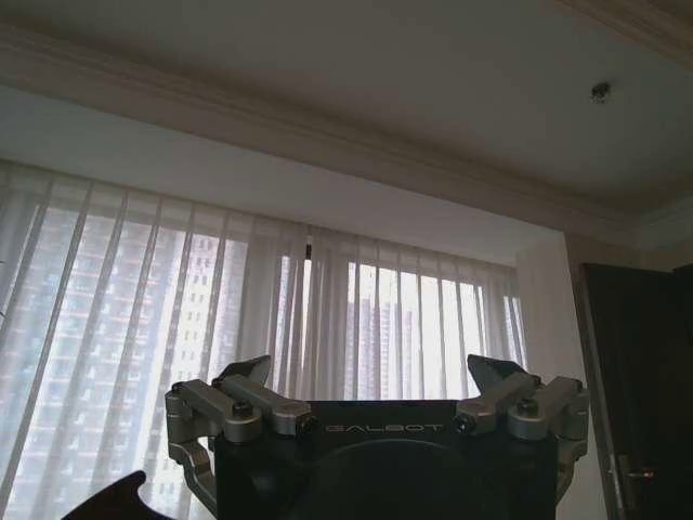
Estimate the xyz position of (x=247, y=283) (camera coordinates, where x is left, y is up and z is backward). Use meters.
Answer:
(0.608, -0.115, -2.574)

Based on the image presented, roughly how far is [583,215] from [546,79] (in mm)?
1203

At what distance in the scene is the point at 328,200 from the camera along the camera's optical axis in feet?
7.650

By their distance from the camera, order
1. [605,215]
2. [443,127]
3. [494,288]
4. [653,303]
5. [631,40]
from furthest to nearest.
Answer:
[494,288]
[605,215]
[653,303]
[443,127]
[631,40]

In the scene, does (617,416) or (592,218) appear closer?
(617,416)

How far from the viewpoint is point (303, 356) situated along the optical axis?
2594mm

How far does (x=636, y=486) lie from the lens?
199.6 cm

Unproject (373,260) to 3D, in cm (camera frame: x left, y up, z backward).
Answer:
(-17.3, 2.6, -301.2)

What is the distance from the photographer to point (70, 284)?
2.189 m

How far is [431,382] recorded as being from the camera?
289.4cm

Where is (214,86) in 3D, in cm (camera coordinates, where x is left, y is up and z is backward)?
(57.7, 77.0, -184.0)

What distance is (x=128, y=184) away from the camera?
231.0 cm

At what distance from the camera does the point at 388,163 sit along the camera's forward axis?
214.7 cm

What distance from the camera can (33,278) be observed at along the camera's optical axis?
6.988ft

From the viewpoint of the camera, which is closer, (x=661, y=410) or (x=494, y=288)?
(x=661, y=410)

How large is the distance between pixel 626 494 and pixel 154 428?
90.44 inches

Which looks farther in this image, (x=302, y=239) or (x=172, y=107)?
(x=302, y=239)

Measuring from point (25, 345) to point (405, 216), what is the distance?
2037 millimetres

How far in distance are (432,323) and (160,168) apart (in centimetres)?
199.7

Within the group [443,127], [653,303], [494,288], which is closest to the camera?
[443,127]

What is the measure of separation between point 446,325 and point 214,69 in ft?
7.257

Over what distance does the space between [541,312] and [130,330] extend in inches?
92.73

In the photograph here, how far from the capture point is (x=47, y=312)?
2111 mm
